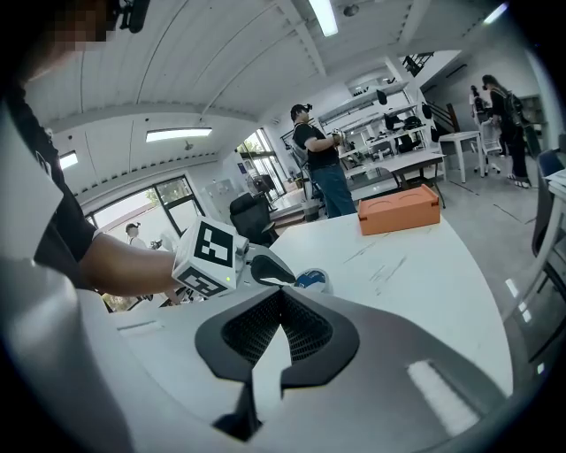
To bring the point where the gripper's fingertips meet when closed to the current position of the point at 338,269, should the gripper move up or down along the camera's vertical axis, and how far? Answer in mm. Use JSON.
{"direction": "down", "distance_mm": 76}

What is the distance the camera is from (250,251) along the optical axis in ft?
0.758

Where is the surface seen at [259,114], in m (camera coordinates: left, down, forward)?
(0.633, -2.766, 2.876)

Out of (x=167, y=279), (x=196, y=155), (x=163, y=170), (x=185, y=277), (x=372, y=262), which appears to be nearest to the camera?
(x=185, y=277)

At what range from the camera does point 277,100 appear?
8.367ft

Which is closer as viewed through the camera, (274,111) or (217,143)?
(274,111)

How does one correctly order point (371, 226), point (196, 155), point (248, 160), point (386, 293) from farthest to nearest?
point (248, 160)
point (196, 155)
point (371, 226)
point (386, 293)

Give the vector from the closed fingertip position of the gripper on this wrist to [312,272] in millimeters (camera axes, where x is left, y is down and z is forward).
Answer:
(-79, 74, 214)

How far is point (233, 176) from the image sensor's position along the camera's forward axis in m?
4.495

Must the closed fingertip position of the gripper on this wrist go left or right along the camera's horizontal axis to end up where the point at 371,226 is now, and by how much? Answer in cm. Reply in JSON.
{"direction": "right", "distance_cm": 28.4}

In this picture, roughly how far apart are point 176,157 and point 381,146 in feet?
16.006

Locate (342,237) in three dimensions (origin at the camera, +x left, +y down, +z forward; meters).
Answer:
(-0.213, 0.057, 0.462)

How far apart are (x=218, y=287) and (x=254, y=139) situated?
19.303 feet

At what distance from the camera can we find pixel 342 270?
0.327 metres

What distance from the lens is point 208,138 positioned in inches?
109.59

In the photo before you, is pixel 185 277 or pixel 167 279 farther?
pixel 167 279

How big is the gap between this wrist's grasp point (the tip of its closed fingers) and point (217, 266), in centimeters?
7.8

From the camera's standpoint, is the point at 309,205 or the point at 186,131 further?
the point at 309,205

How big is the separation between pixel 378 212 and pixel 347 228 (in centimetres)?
16.3

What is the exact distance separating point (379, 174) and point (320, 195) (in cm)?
152.4

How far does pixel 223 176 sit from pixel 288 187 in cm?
261.0

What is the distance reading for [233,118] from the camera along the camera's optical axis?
2295mm

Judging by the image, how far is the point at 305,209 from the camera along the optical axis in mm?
2765

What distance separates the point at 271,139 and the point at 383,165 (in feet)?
15.869

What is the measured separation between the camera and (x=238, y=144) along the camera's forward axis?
352.2cm

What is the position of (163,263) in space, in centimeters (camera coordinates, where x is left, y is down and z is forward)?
(19.9, 6.8, 17.1)

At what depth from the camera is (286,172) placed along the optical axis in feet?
18.075
